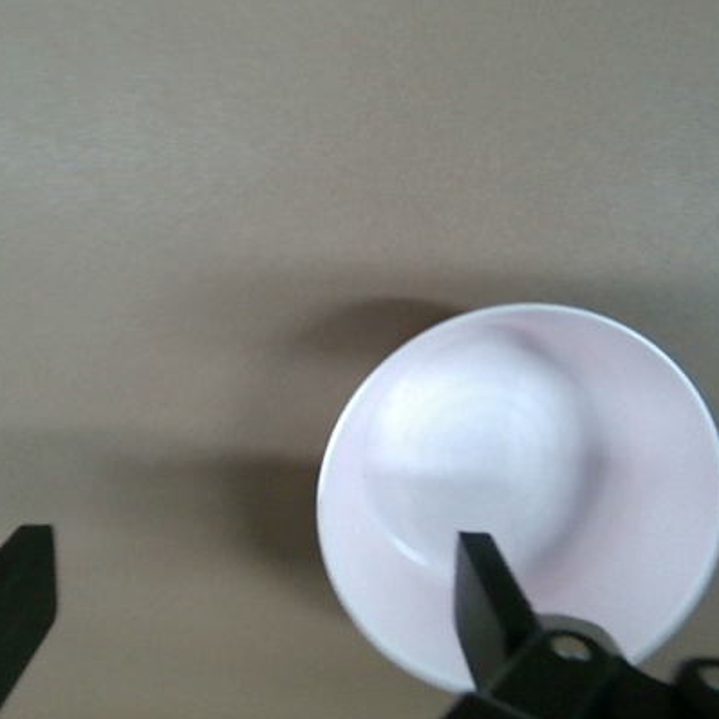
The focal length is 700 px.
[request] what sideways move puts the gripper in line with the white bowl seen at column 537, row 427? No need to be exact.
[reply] Right 0.09 m.
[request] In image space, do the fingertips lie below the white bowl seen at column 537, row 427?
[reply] Yes.
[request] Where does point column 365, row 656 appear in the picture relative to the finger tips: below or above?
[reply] Below.
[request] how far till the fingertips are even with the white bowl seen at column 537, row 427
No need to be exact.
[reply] About 0.08 m.
